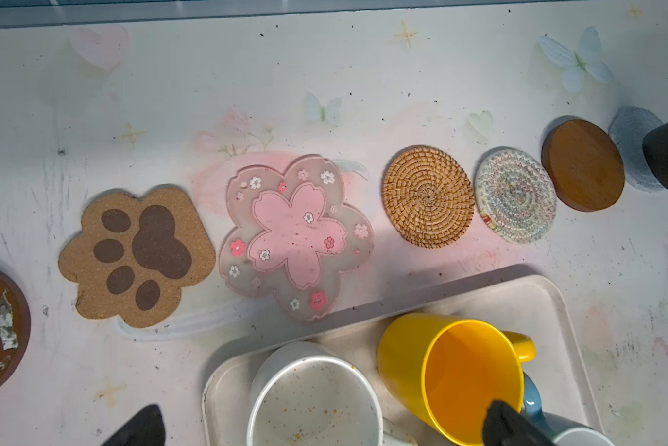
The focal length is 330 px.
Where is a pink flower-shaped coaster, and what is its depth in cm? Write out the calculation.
Location: (300, 238)
Edges: (226, 201), (363, 261)
Size in the image = sqrt((363 - 226)^2 + (261 - 201)^2) = 150 px
Physical size: about 14.7 cm
Distance from the camera = focal length * physical size / size in the image = 330 * 14.7 / 150 = 32.3 cm
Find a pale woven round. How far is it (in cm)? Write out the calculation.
Location: (427, 183)
Edges: (402, 152), (454, 241)
Size in the image = sqrt((454 - 402)^2 + (241 - 152)^2) = 103 px
Physical size: about 10.6 cm
Distance from the camera = focal length * physical size / size in the image = 330 * 10.6 / 103 = 34.0 cm
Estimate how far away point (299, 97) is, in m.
0.356
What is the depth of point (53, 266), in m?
0.283
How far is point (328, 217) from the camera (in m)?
0.336
